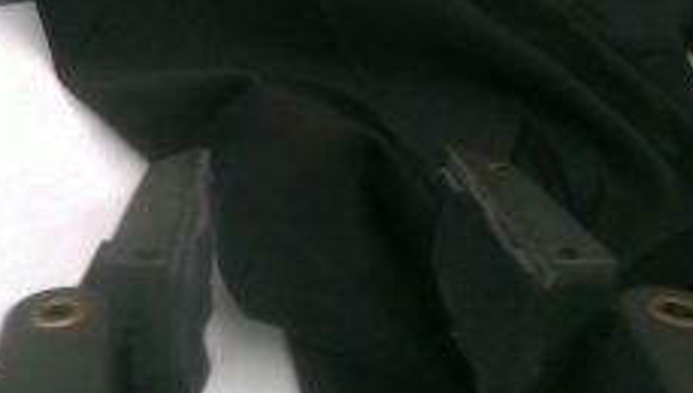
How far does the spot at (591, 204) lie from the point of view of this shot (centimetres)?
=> 17.2 centimetres.
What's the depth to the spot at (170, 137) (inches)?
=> 5.1 inches.
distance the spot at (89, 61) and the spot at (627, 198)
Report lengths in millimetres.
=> 135 millimetres.
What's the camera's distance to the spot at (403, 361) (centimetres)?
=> 11.9 centimetres.
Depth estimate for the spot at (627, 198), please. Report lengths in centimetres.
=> 17.6 centimetres.
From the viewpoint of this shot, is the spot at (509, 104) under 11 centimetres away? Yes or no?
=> No.
